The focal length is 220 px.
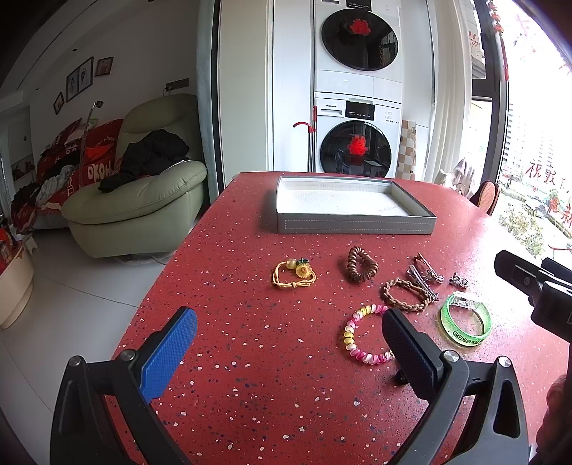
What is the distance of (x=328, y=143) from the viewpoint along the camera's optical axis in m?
1.317

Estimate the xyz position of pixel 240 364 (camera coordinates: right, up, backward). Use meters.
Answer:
(-0.043, -0.107, -0.173)

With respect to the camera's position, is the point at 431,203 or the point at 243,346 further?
the point at 431,203

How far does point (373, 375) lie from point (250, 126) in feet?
3.857

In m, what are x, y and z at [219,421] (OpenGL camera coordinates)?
(-0.054, -0.139, -0.126)

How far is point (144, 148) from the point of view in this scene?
102.9cm

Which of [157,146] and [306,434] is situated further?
[157,146]

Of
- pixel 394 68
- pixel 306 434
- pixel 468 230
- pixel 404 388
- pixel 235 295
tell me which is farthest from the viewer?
pixel 394 68

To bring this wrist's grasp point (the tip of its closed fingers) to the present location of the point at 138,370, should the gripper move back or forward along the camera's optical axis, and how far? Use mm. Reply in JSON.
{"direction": "back", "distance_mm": 75}

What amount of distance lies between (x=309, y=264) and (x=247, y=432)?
0.706 ft

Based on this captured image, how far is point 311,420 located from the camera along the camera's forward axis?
13.0 centimetres

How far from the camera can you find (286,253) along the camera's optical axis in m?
0.313

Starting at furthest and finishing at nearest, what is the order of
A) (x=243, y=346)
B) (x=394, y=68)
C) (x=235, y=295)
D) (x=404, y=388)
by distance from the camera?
(x=394, y=68), (x=235, y=295), (x=243, y=346), (x=404, y=388)

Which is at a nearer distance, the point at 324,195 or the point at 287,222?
the point at 287,222

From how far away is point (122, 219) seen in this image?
0.915 m

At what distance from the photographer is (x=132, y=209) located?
0.884 meters

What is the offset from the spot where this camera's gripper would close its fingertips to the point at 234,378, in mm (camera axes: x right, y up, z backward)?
(-46, -80, -30)

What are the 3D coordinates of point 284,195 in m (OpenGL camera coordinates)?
(-0.009, 0.113, -0.497)

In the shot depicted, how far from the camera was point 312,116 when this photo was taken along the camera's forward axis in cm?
109.3

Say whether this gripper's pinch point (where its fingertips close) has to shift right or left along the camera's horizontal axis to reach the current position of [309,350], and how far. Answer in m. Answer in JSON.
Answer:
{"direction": "right", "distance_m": 0.020}

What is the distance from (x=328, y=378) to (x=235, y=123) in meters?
1.193

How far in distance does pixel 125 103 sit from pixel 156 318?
8.451ft

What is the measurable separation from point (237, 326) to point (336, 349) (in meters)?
0.100

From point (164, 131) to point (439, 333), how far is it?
1629 mm

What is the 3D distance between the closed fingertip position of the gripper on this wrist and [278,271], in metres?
0.150

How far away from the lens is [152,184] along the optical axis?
886 mm

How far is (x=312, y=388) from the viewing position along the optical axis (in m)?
0.153
